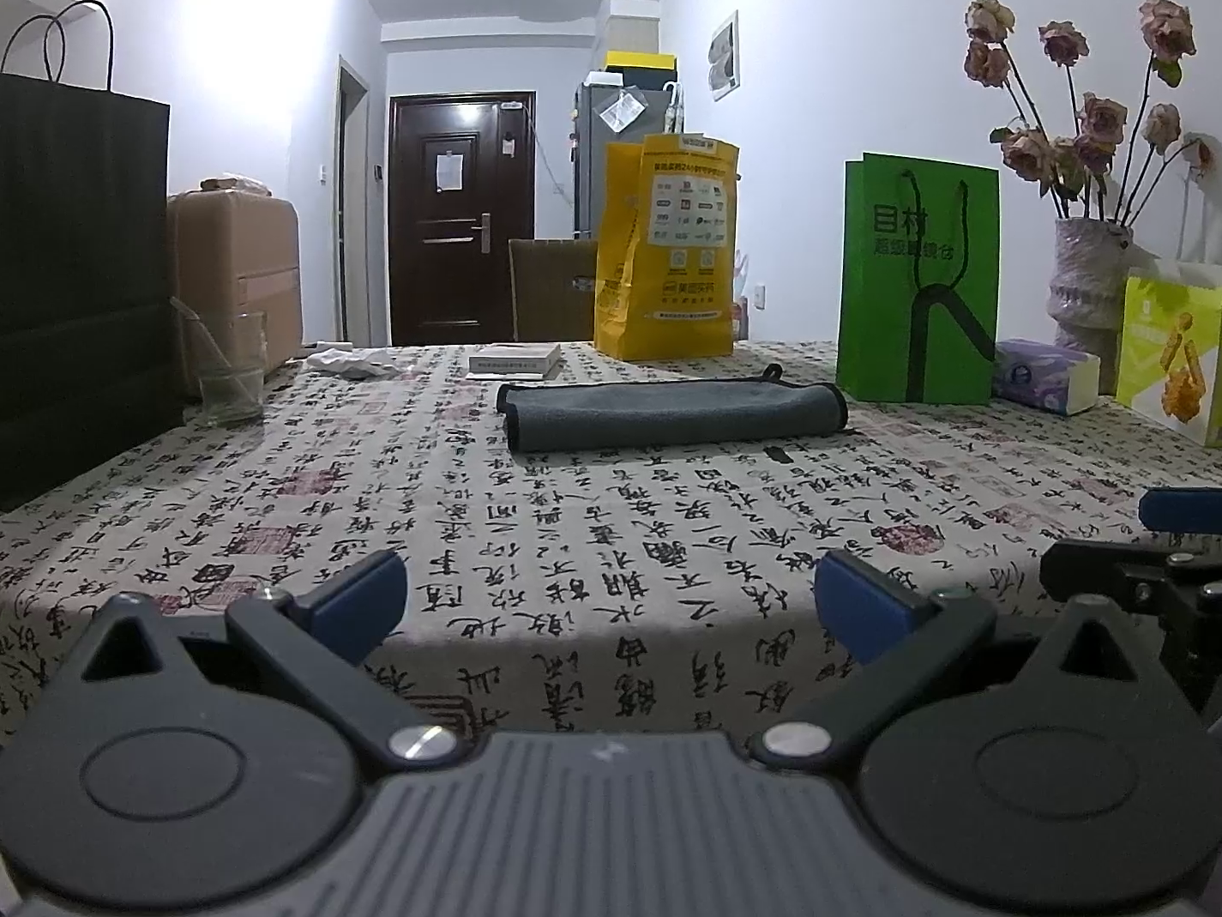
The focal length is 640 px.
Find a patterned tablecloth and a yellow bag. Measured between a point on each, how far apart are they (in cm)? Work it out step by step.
Patterned tablecloth: at (531, 511), depth ≈ 37.9 cm
Yellow bag: at (666, 256), depth ≈ 82.0 cm
Gap across the image ≈ 28.1 cm
Depth gap = 82.0 − 37.9 = 44.1 cm
Straight-line distance = √(gap across the image² + depth gap²) = √(28.1² + 44.1²) = 52.3 cm
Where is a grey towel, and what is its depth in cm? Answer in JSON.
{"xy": [670, 412], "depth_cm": 50.6}
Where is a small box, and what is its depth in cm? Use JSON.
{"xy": [517, 358], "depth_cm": 75.5}
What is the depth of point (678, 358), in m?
0.880
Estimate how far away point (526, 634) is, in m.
0.255
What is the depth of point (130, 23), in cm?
219.6
